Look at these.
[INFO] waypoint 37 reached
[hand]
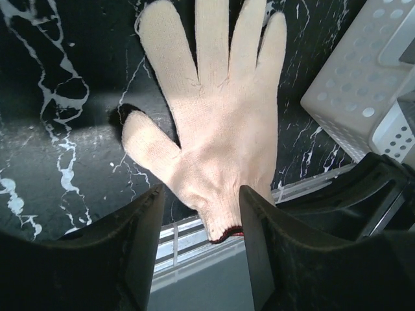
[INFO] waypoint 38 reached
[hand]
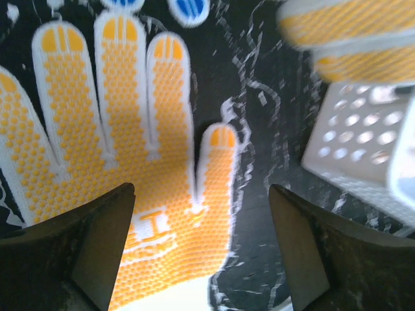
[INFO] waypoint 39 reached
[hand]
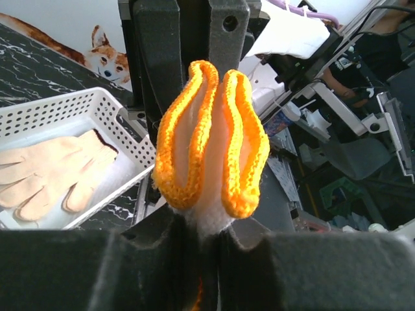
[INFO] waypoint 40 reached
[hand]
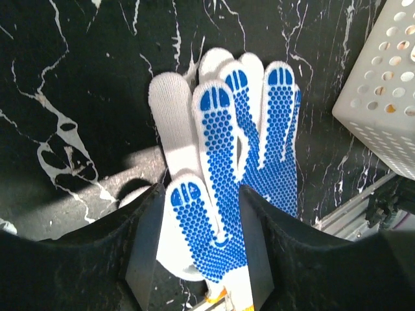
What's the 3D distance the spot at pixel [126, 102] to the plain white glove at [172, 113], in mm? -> Just about 29 mm.
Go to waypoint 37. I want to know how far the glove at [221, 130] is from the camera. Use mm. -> Around 218 mm.
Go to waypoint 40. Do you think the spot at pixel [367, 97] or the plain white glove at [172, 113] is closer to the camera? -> Pretty sure it's the plain white glove at [172, 113].
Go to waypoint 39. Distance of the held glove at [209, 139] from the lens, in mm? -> 84 mm or so.
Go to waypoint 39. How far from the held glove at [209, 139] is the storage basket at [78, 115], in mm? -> About 534 mm apart.
